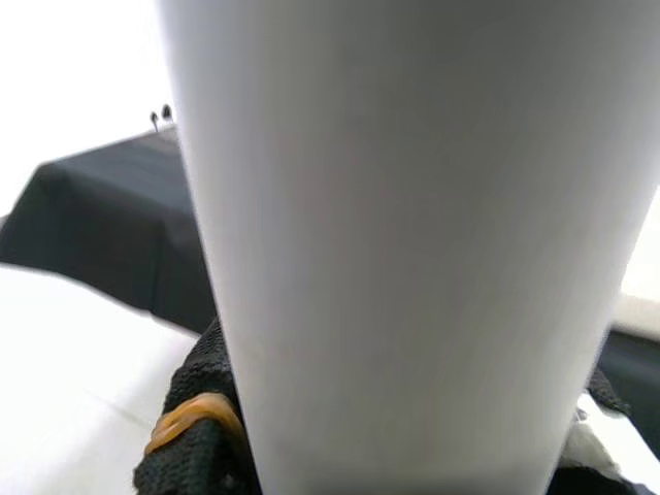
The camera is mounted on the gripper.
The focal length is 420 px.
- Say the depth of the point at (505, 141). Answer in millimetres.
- Roughly 39 mm.
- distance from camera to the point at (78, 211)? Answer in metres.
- About 0.362 m from the camera.
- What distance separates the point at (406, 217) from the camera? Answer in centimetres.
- I'd say 4.2 cm.
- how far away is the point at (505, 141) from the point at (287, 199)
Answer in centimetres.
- Straight line: 2.2 cm.
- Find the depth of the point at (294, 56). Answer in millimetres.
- 38 mm, roughly.
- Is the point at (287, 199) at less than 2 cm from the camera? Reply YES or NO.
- NO
